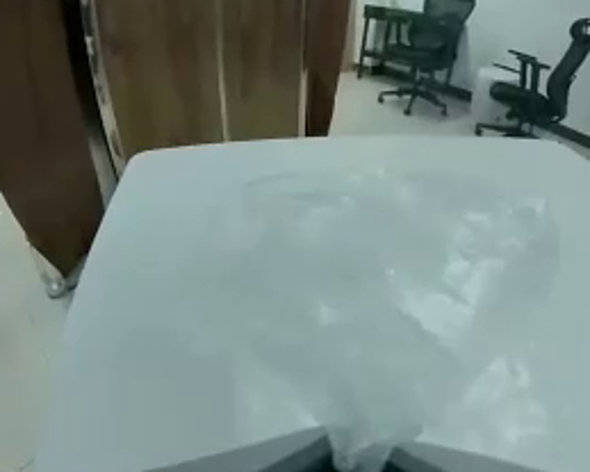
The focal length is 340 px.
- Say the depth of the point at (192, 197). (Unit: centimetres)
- Around 29.6 centimetres.
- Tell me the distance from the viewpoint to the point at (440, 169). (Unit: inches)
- Depth: 13.3 inches.
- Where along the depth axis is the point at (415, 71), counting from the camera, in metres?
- About 2.954 metres.
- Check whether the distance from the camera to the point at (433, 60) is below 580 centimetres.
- Yes.
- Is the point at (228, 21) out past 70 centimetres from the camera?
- Yes.
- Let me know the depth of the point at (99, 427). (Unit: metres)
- That's 0.147 metres.
